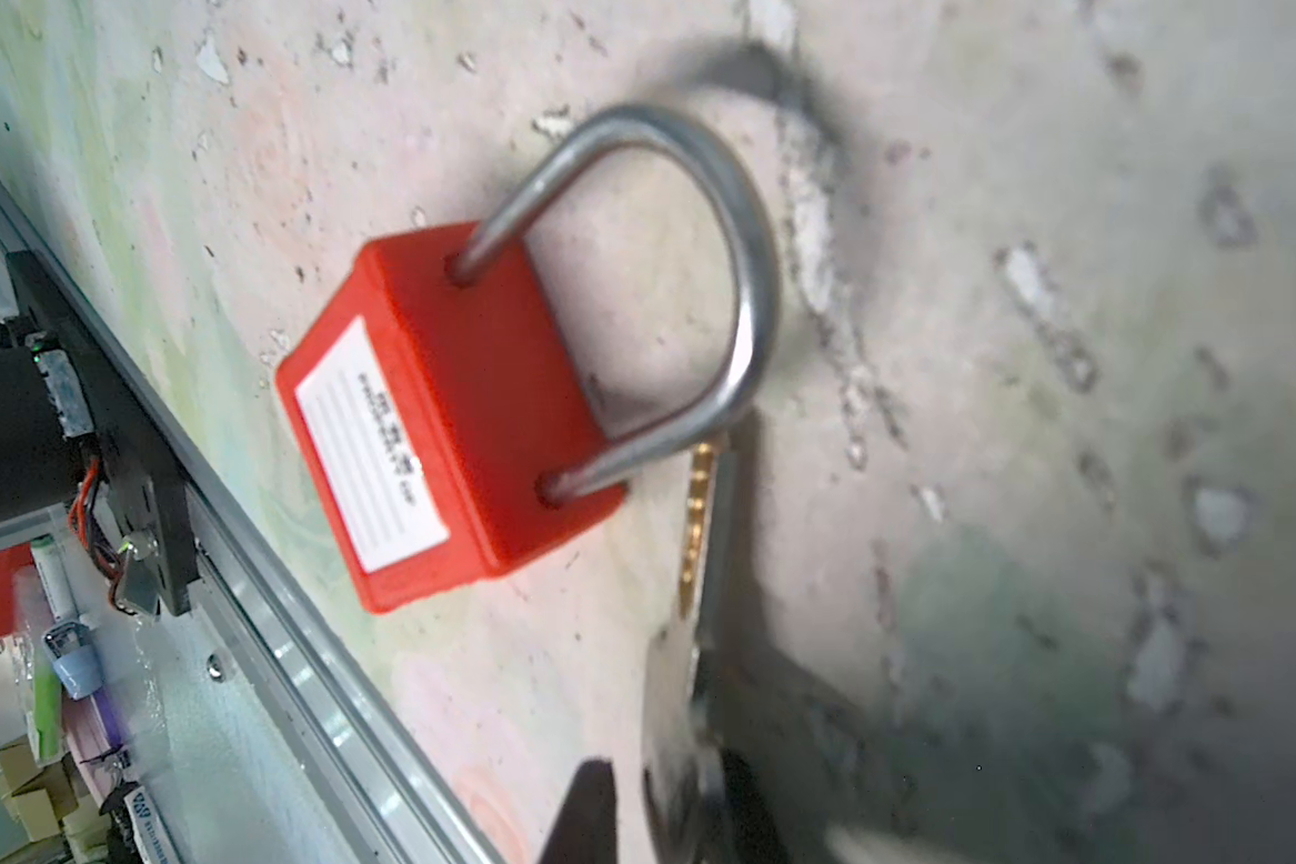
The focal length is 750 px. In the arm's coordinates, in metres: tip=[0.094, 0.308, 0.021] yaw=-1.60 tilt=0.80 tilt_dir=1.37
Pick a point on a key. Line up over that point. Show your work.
Key: at (687, 616)
Going straight down, the gripper lands at: (646, 797)
Offset right in the image ~ 0.002 m
Offset up in the image ~ 0.024 m
Image right, in the arm's axes = (cos(yaw), sin(yaw)) = (cos(-1.60), sin(-1.60)) = (-0.029, -1.000)
Image up, in the arm's axes = (-sin(yaw), cos(yaw)) = (1.000, -0.029)
Move = offset right * image right + offset up * image up = 0.002 * (-0.029, -1.000) + 0.024 * (1.000, -0.029) = (0.024, -0.003) m
Goal = tip + move = (0.094, 0.308) + (0.024, -0.003) = (0.118, 0.305) m
Length of the move = sqrt(0.024**2 + (-0.003)**2) = 0.024 m
Lined up already (within 0.02 m)? 0.024 >= 0.02, so no
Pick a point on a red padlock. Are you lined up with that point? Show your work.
Red padlock: at (446, 422)
Going straight down, the gripper lands at: (646, 797)
Offset right in the image ~ -0.020 m
Offset up in the image ~ 0.045 m
Image right, in the arm's axes = (cos(yaw), sin(yaw)) = (cos(-1.60), sin(-1.60)) = (-0.029, -1.000)
Image up, in the arm's axes = (-sin(yaw), cos(yaw)) = (1.000, -0.029)
Move = offset right * image right + offset up * image up = -0.020 * (-0.029, -1.000) + 0.045 * (1.000, -0.029) = (0.046, 0.019) m
Goal = tip + move = (0.094, 0.308) + (0.046, 0.019) = (0.140, 0.327) m
Length of the move = sqrt(0.046**2 + 0.019**2) = 0.050 m
Lined up (within 0.02 m)? 0.050 >= 0.02, so no
